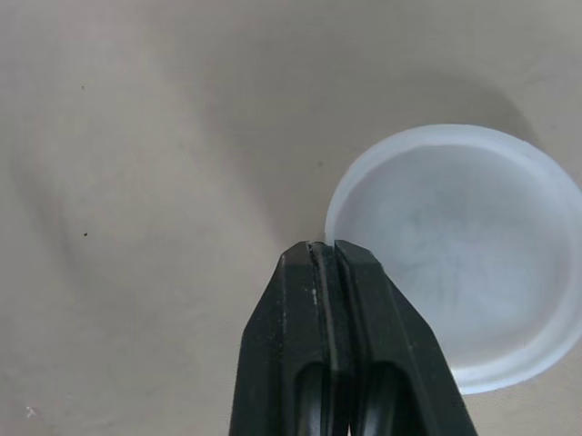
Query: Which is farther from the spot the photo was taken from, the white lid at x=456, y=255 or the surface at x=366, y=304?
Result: the white lid at x=456, y=255
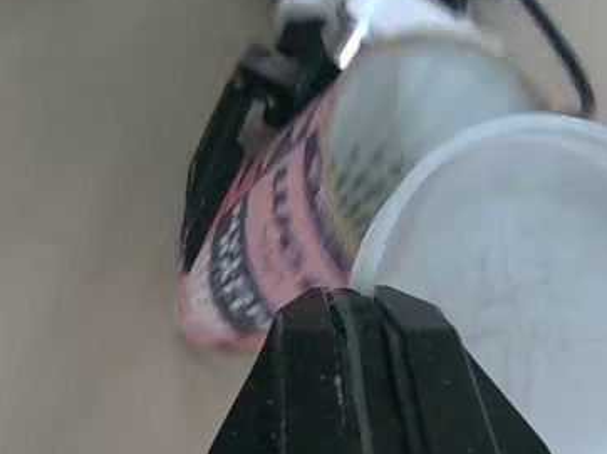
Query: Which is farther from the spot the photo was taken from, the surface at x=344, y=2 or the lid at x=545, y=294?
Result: the surface at x=344, y=2
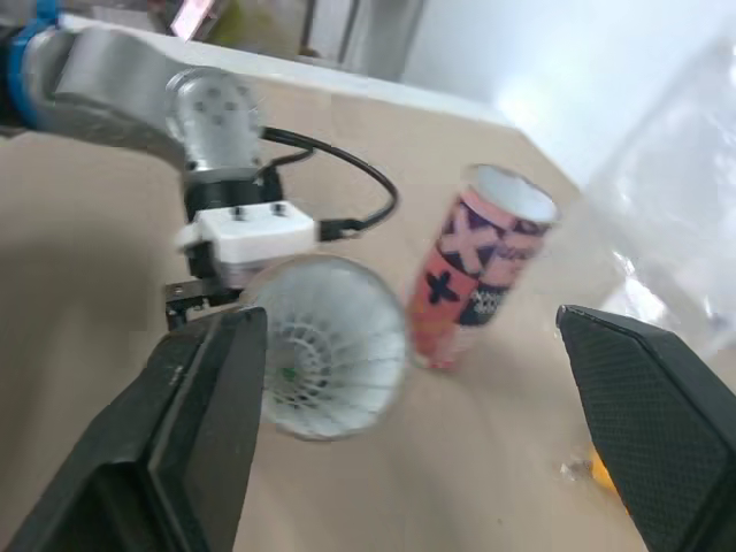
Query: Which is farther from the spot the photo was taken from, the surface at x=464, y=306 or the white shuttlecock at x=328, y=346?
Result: the surface at x=464, y=306
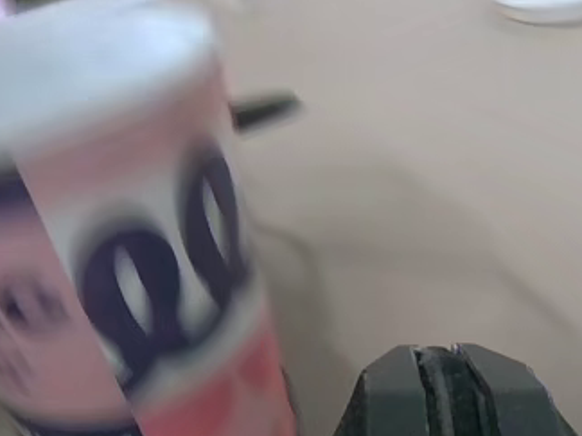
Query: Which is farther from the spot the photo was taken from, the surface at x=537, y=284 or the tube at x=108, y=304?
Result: the surface at x=537, y=284
